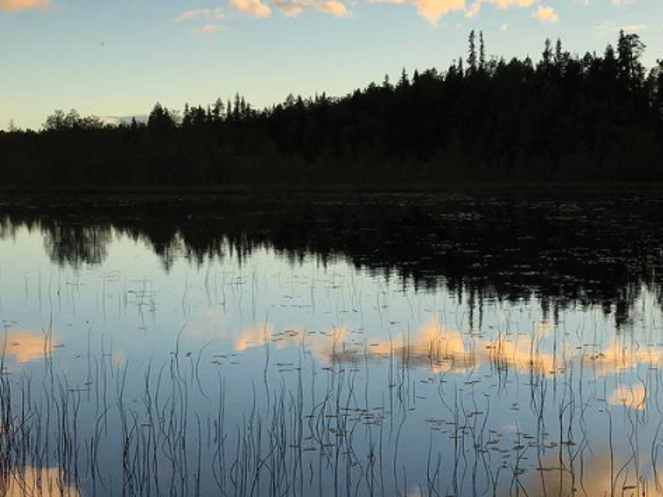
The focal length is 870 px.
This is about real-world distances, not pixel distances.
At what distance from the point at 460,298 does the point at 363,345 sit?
5.82 m

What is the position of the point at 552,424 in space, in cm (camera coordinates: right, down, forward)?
(292, 233, 1122)

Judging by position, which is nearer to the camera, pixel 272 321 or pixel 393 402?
pixel 393 402

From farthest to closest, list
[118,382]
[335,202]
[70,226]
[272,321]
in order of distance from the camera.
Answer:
1. [335,202]
2. [70,226]
3. [272,321]
4. [118,382]

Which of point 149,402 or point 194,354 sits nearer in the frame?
point 149,402

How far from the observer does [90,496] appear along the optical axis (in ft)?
30.7

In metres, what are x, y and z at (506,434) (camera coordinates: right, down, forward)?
(2.22, 2.36, 10.87)

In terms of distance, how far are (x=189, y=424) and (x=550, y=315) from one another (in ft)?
32.9

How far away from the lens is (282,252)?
32740 millimetres

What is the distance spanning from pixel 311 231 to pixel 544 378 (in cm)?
2898

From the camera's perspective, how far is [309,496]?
359 inches

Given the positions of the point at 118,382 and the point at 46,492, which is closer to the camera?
the point at 46,492

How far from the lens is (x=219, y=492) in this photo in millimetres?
9318

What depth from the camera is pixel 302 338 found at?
684 inches

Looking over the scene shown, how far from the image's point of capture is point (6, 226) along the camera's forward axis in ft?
153

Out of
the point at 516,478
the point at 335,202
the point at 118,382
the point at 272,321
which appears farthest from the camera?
the point at 335,202

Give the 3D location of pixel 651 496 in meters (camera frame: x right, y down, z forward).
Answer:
(3.29, 2.56, 8.68)

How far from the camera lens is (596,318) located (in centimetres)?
1871

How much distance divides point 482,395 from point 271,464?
4006 mm

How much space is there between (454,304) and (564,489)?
12003 mm

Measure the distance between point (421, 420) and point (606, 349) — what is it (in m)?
5.64

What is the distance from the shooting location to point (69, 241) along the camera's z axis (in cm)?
3793

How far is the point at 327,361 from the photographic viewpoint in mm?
15220
